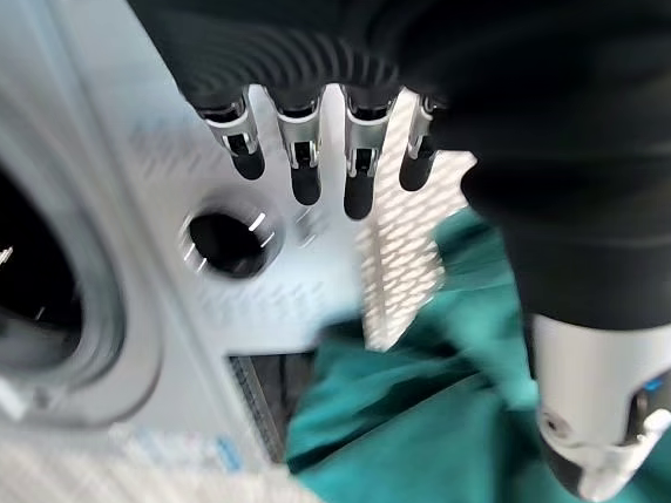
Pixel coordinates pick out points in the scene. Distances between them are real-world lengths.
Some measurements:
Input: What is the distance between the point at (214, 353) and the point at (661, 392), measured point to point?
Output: 308 millimetres.
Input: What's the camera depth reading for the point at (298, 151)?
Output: 152 millimetres.
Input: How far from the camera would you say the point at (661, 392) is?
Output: 79 millimetres.
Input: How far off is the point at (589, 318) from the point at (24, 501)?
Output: 1120 millimetres.
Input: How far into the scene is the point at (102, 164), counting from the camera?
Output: 255 millimetres.
